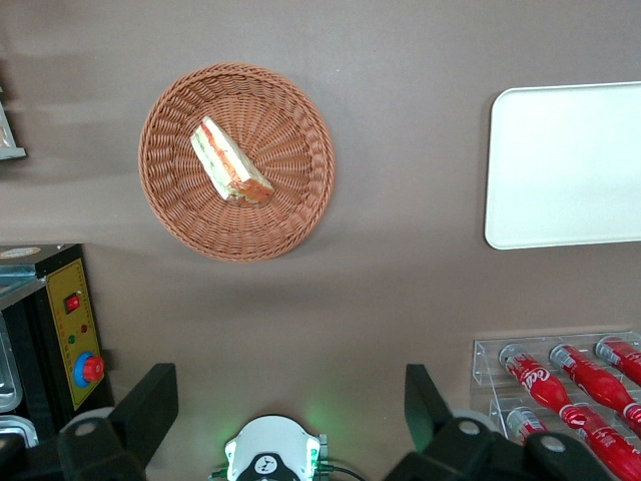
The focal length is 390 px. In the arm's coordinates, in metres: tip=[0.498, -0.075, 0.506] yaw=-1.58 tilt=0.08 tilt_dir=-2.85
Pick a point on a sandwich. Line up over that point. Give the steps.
Sandwich: at (236, 179)
Spot straight below the gripper: (306, 208)
Offset right in the image ≈ -0.090 m
Offset up in the image ≈ 0.053 m
Image right, in the arm's axes = (cos(yaw), sin(yaw)) = (cos(-1.58), sin(-1.58)) = (-0.009, -1.000)
Image up, in the arm's axes = (-sin(yaw), cos(yaw)) = (1.000, -0.009)
Move = offset right × image right + offset up × image up = -0.090 × (-0.009, -1.000) + 0.053 × (1.000, -0.009) = (0.054, 0.090) m
Goal = tip + move = (0.498, -0.075) + (0.054, 0.090) = (0.552, 0.015) m
Distance to move = √(0.054² + 0.090²) = 0.105 m
Lined up already (within 0.02 m)? 0.105 ≥ 0.02, so no
